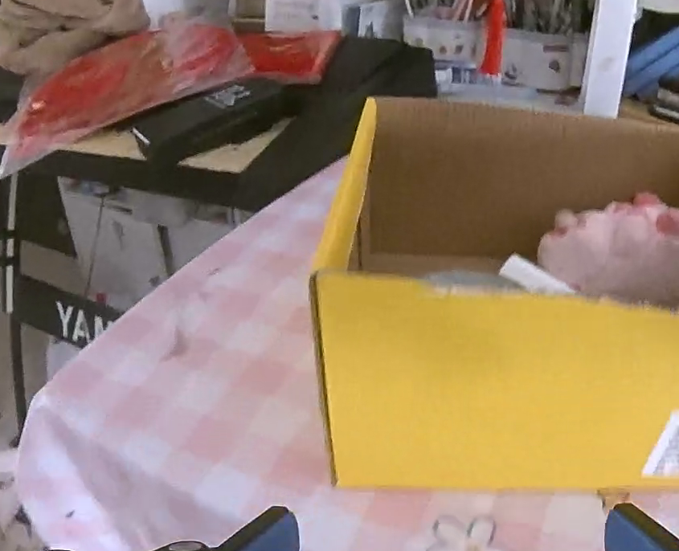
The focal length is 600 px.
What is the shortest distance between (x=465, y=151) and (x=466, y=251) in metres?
0.08

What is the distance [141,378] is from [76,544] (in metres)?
0.18

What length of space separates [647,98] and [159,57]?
0.65 metres

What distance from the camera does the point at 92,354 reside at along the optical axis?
14.07 inches

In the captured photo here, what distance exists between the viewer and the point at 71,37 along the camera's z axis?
2.946 ft

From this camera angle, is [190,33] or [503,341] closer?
[503,341]

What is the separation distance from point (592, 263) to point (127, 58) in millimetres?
750

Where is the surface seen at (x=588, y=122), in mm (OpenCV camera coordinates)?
(157, -105, 359)

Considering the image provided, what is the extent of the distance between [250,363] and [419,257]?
15.2cm

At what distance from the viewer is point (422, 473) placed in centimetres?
25.2

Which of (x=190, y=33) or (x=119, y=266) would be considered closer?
(x=190, y=33)

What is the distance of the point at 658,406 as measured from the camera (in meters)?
0.21

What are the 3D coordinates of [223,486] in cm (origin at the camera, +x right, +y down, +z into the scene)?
(-5.8, 9.7, 27.0)

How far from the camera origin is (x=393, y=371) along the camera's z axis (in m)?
0.22

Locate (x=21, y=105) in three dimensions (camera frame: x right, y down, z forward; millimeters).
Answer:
(-472, -260, 768)

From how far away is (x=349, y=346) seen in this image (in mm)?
215

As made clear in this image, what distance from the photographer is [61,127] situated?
0.69 meters

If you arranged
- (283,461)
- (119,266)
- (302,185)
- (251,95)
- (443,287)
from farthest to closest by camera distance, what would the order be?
(119,266) → (251,95) → (302,185) → (283,461) → (443,287)

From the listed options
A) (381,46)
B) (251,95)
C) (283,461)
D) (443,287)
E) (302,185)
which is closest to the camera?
(443,287)

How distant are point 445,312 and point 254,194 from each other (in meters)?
0.39

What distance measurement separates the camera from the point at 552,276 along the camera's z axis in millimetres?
357

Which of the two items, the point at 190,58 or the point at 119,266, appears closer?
the point at 190,58

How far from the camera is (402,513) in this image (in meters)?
0.25
